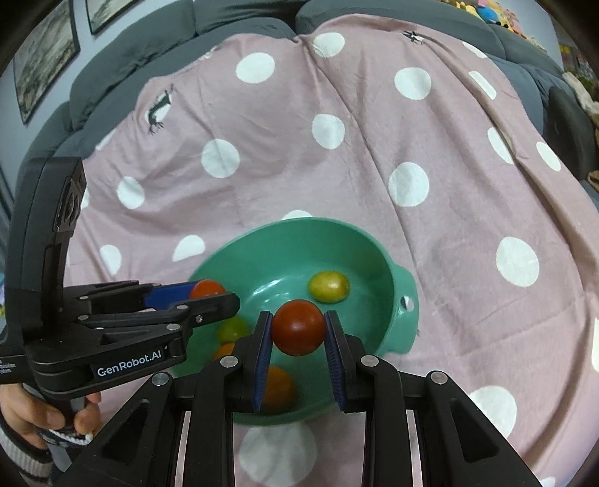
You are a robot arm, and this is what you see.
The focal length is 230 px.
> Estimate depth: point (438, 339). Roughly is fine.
19 centimetres
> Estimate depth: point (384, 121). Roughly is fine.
33 centimetres
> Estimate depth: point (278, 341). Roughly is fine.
11 centimetres
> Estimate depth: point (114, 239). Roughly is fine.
39 centimetres
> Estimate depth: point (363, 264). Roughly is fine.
22 centimetres
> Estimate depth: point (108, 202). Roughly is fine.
38 centimetres
